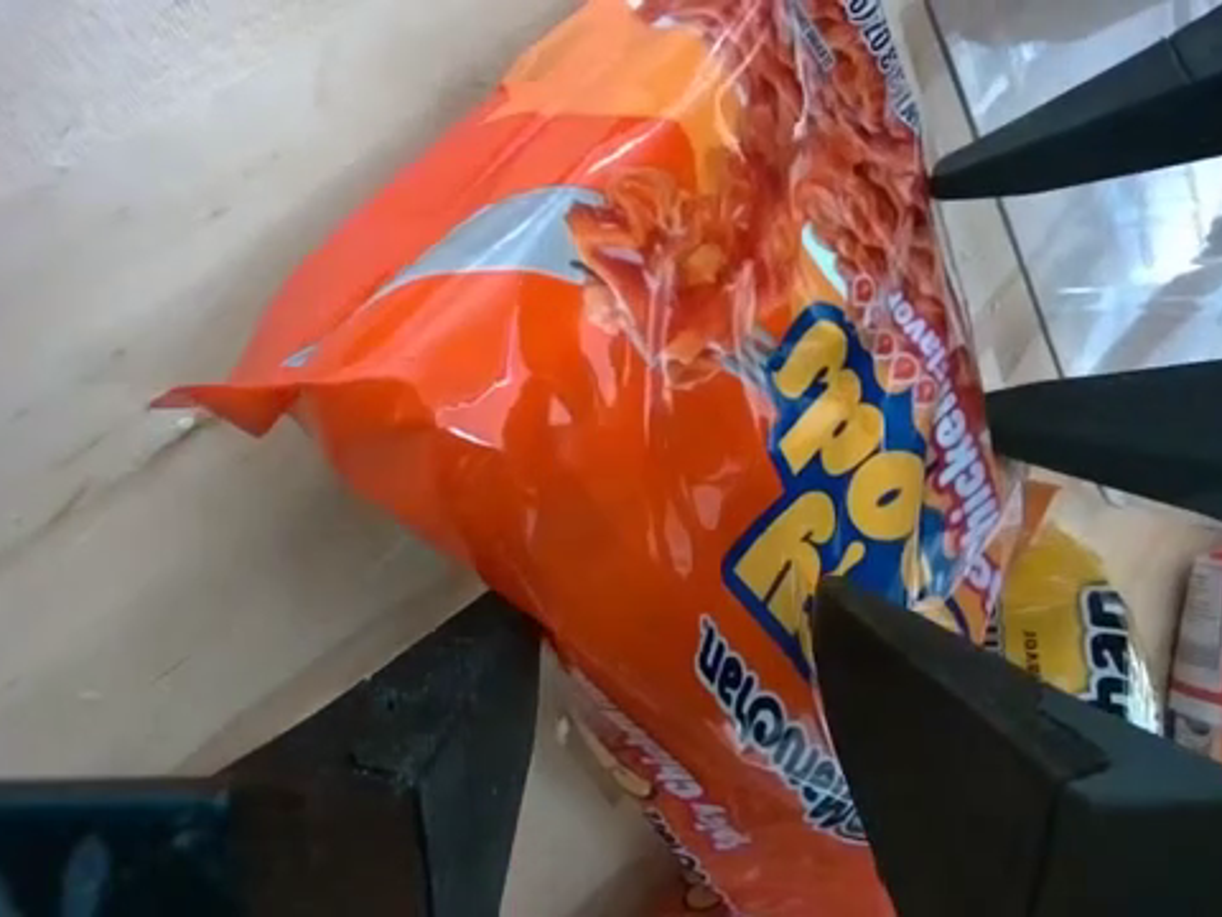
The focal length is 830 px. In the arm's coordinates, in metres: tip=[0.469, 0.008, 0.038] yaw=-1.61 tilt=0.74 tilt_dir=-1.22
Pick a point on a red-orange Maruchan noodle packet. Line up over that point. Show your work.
Red-orange Maruchan noodle packet: pixel (625, 383)
Going straight down, the gripper lands at: (681, 610)
Offset right in the image ≈ -0.020 m
Offset up in the image ≈ 0.029 m
Image right, in the arm's axes = (cos(yaw), sin(yaw)) = (cos(-1.61), sin(-1.61)) = (-0.039, -0.999)
Image up, in the arm's axes = (-sin(yaw), cos(yaw)) = (0.999, -0.039)
Move = offset right · image right + offset up · image up = -0.020 · (-0.039, -0.999) + 0.029 · (0.999, -0.039) = (0.030, 0.019) m
New position = tip + move = (0.469, 0.008) + (0.030, 0.019) = (0.499, 0.027) m
Distance to move = √(0.030² + 0.019²) = 0.036 m
Lined up to begin with (within 0.02 m)? 0.036 ≥ 0.02, so no
